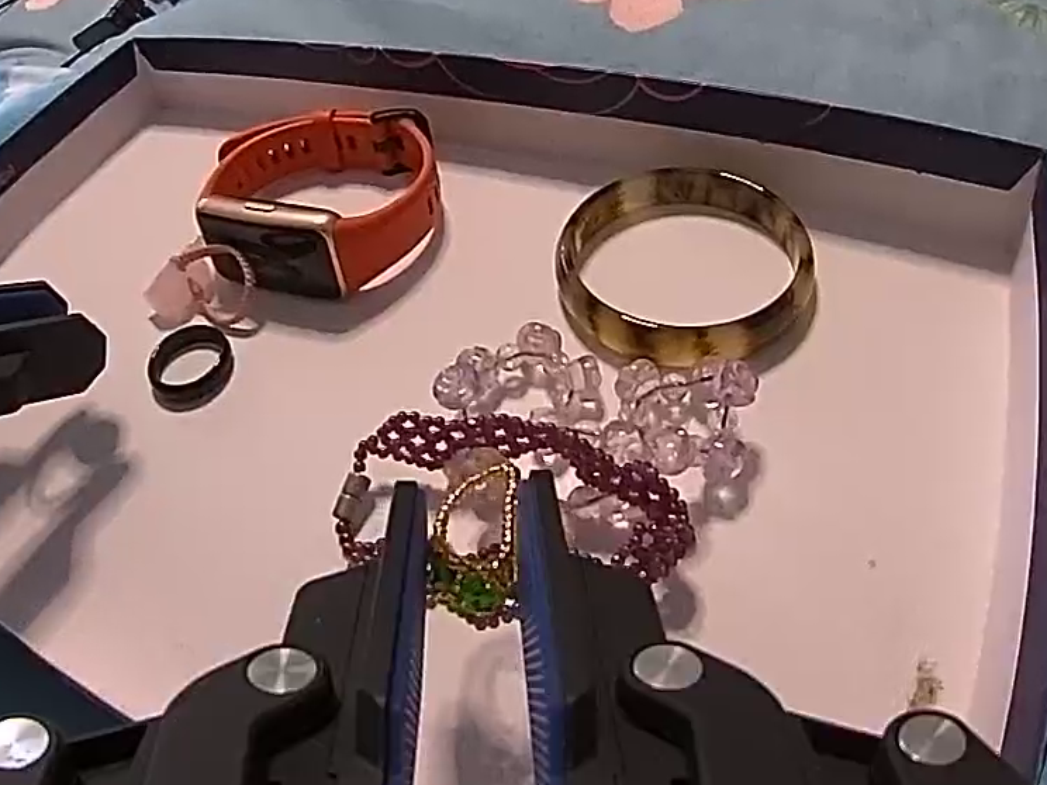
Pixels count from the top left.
Is the orange watch too wide to fit between gripper fingers that open to 90 millimeters? Return a boolean. False
Tell me which way the orange watch should move sideways to be centred in the frame. Right.
